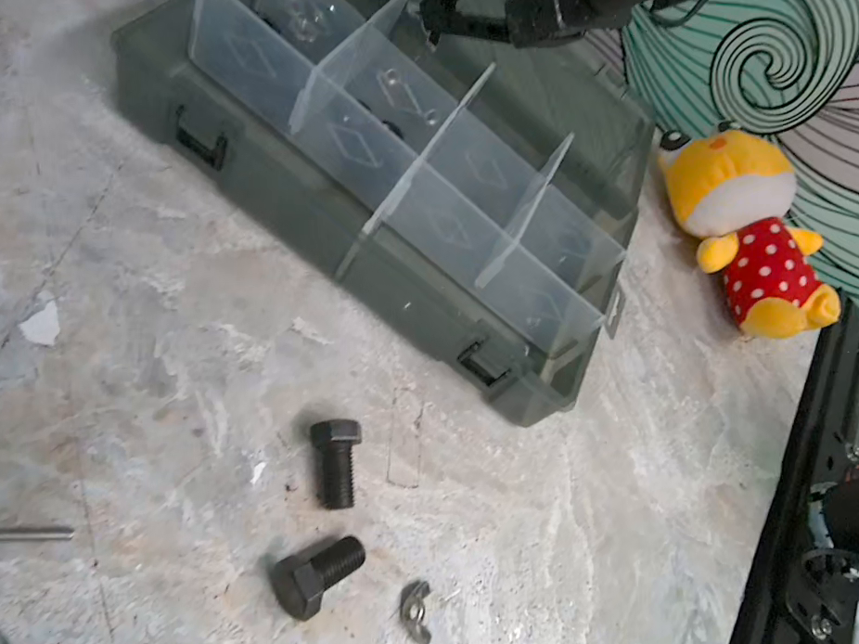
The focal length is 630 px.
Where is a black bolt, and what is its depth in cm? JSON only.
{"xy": [340, 431], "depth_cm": 30.9}
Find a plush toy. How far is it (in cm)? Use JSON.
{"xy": [730, 176], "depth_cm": 53.1}
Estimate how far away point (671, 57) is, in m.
0.671
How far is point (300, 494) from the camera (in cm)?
30.8
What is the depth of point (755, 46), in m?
0.629
